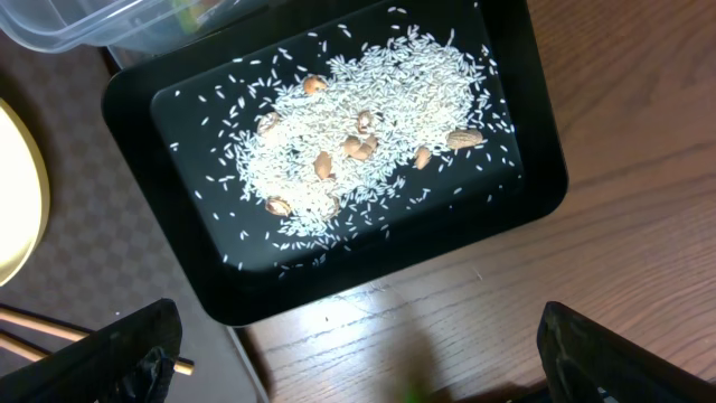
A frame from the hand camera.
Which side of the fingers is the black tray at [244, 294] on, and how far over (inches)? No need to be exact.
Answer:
4 to the left
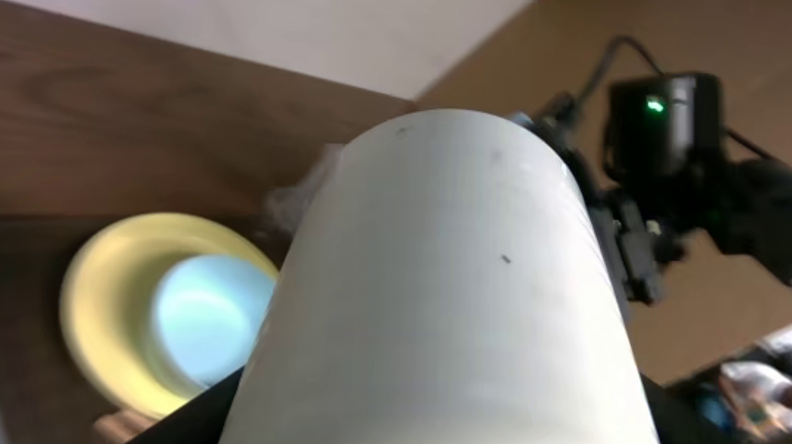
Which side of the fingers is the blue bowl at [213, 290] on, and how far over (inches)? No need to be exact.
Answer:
8 to the left
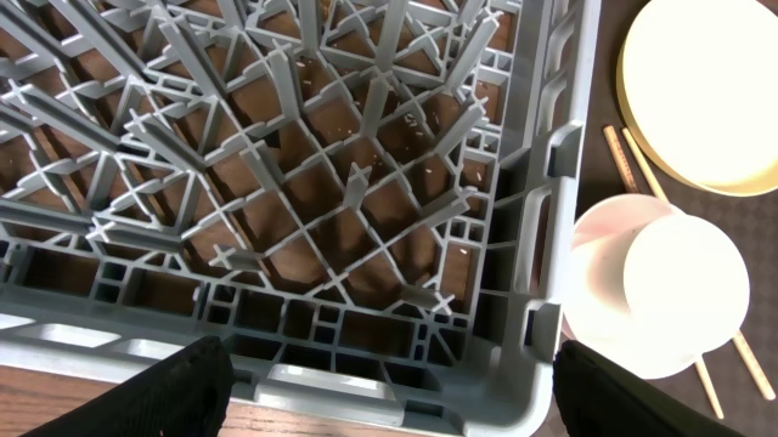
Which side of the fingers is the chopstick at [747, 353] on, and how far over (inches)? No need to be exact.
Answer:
11 to the right
